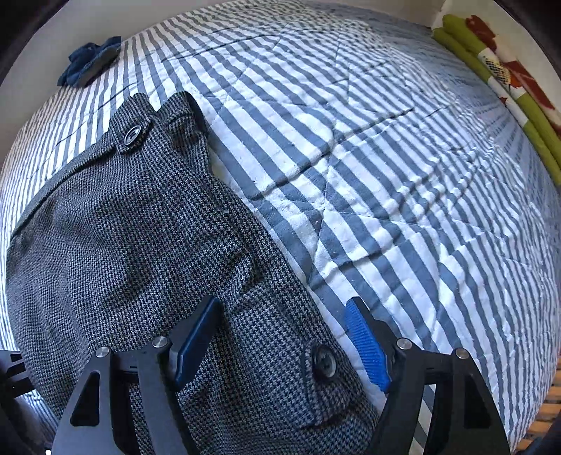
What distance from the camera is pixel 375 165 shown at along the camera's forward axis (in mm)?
146

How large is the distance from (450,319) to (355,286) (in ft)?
0.285

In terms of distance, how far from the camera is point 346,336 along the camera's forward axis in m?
0.112

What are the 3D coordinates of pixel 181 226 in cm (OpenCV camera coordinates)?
(-5.7, -0.9, 11.5)

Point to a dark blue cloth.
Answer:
(89,63)

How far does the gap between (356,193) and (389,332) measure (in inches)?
3.71

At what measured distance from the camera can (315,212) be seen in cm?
13.2

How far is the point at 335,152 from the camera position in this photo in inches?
5.78

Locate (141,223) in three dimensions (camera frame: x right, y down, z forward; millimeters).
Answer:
(-87, -12, 114)

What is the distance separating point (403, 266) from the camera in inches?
4.91

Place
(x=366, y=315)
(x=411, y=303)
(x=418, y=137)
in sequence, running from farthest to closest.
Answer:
(x=418, y=137) > (x=411, y=303) > (x=366, y=315)

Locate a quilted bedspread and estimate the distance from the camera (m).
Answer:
(386, 168), 0.146 m

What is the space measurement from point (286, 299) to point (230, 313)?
0.100 feet

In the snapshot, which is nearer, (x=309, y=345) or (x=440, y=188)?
(x=309, y=345)

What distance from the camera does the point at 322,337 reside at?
4.17 inches

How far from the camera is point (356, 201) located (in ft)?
0.446

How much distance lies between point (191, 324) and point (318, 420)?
2.91 inches

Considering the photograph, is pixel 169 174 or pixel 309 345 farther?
pixel 169 174

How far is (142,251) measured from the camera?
0.111 meters
